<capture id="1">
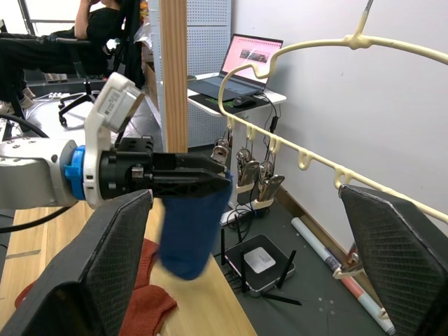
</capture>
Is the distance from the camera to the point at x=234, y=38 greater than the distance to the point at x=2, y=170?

yes

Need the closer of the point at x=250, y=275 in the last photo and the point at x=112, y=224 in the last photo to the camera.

the point at x=112, y=224 in the last photo

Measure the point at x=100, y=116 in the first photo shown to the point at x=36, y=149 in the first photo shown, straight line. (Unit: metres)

0.065 metres

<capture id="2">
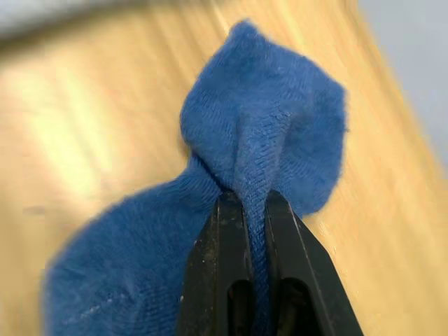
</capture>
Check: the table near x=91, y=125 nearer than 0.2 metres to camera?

yes

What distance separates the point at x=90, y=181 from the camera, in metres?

0.109 metres

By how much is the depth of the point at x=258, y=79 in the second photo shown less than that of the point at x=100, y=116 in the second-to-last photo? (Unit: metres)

0.102 metres

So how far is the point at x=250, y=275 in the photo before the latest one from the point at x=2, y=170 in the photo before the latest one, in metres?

1.042 metres

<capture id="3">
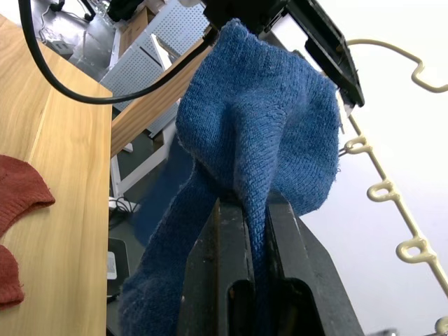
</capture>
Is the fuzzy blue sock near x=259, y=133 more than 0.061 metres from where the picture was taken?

yes

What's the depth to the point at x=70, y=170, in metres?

0.341 metres

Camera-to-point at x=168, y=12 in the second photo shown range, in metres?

0.147 metres

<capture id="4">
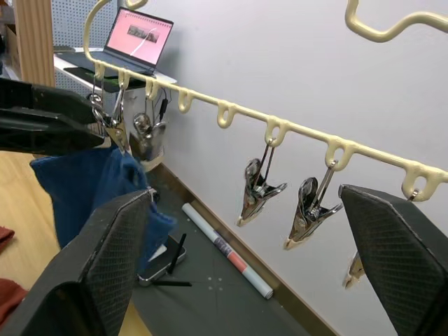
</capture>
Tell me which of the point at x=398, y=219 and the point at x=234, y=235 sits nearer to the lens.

the point at x=398, y=219

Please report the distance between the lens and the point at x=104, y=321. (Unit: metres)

0.065 metres

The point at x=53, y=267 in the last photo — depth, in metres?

0.061 metres

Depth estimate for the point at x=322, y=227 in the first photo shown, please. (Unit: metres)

1.339 metres

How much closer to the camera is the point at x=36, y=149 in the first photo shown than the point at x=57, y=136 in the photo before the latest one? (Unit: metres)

0.129 metres

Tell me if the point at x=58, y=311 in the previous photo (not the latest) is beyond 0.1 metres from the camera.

yes

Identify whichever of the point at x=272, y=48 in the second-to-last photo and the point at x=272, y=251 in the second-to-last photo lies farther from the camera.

the point at x=272, y=48 in the second-to-last photo

